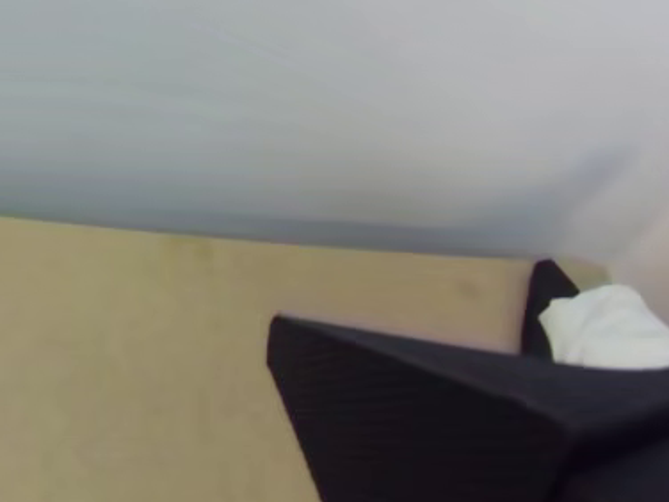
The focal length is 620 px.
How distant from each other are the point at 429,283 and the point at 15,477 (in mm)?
430

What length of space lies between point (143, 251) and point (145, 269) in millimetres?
17

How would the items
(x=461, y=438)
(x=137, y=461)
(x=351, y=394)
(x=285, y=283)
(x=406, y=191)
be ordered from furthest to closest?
(x=406, y=191) > (x=285, y=283) > (x=137, y=461) > (x=351, y=394) > (x=461, y=438)

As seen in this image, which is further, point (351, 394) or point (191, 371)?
point (191, 371)

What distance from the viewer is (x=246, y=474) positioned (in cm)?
43.0

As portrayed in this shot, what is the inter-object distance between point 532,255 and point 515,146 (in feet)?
0.96

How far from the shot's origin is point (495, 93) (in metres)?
0.56

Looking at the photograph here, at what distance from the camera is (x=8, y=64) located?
368 millimetres

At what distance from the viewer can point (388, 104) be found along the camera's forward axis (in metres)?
0.53

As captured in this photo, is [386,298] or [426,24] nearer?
[426,24]

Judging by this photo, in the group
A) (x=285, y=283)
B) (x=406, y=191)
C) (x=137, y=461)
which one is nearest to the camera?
(x=137, y=461)

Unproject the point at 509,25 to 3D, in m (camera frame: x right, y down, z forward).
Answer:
(0.164, -0.179, 0.493)

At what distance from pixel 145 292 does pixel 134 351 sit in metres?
0.05

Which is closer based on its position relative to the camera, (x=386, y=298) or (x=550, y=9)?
(x=550, y=9)

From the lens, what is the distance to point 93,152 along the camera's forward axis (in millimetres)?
462

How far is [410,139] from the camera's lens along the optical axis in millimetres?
575

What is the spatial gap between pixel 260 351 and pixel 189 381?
6.8 cm

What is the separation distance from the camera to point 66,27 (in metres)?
0.36

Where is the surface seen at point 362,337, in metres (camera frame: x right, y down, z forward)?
(0.005, 0.013, 0.092)

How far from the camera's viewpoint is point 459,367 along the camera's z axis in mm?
75

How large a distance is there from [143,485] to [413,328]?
0.972ft

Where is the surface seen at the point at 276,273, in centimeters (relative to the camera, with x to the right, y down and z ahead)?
(-5.1, 1.9, 54.4)

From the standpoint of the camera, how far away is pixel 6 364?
37.9cm
